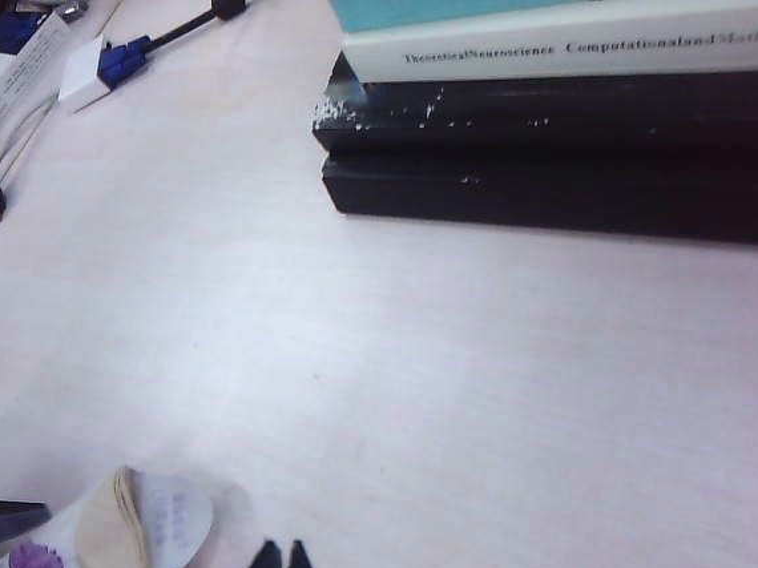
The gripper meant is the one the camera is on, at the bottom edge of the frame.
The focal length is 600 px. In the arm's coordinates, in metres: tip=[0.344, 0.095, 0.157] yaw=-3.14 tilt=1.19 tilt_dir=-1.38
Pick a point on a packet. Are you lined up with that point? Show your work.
Packet: pixel (100, 566)
Going straight down, the gripper lands: below the image
Error right in the image ≈ -0.134 m
Error up in the image ≈ 0.025 m
Image right, in the arm's axes = (cos(yaw), sin(yaw)) = (cos(-3.14), sin(-3.14)) = (-1.000, -0.002)
Image up, in the arm's axes = (-sin(yaw), cos(yaw)) = (0.002, -1.000)
Move = error right * image right + error up * image up = -0.134 * (-1.000, -0.002) + 0.025 * (0.002, -1.000) = (0.134, -0.025) m
New position = tip + move = (0.344, 0.095) + (0.134, -0.025) = (0.478, 0.070) m
Distance to move = sqrt(0.134^2 + (-0.025)^2) = 0.136 m
Lined up (within 0.02 m)? 0.136 >= 0.02, so no
